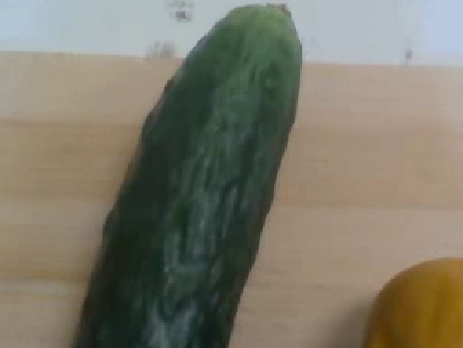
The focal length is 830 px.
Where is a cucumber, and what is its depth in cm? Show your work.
Pixel: (172, 332)
Edge pixels: (86, 297), (231, 336)
Size in pixels = sqrt((231 - 86)^2 + (336 - 297)^2) = 150 px
Physical size: about 3.8 cm
Depth = focal length * physical size / size in pixels = 830 * 3.8 / 150 = 21.0 cm
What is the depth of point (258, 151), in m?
0.221
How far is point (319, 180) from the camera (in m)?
0.255
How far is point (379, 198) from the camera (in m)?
0.254
